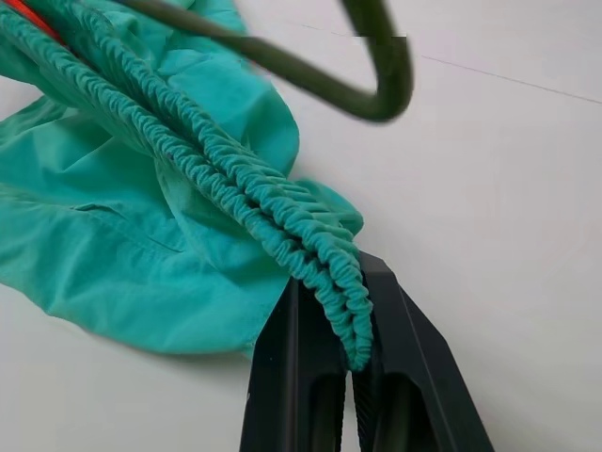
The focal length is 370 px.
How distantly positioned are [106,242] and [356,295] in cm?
13.3

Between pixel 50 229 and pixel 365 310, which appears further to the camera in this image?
pixel 50 229

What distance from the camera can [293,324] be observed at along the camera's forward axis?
63mm

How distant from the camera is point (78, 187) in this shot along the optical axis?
0.582ft

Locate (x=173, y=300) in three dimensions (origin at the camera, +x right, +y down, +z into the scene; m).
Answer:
(-0.048, 0.029, 0.144)

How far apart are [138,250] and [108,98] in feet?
0.301

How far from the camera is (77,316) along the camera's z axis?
0.153m

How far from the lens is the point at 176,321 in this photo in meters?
0.141

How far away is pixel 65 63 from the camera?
0.082 metres

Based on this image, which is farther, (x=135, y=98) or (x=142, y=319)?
(x=142, y=319)

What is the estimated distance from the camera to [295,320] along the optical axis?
64mm

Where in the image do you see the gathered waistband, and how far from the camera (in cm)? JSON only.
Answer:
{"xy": [281, 206], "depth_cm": 7.1}

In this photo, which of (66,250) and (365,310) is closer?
(365,310)

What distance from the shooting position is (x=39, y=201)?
17.8 centimetres

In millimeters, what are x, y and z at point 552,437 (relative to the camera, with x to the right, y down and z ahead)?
(96, 79, 137)

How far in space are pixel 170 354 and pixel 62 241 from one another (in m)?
0.072

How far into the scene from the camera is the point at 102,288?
15.4 cm

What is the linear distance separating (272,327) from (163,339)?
93mm
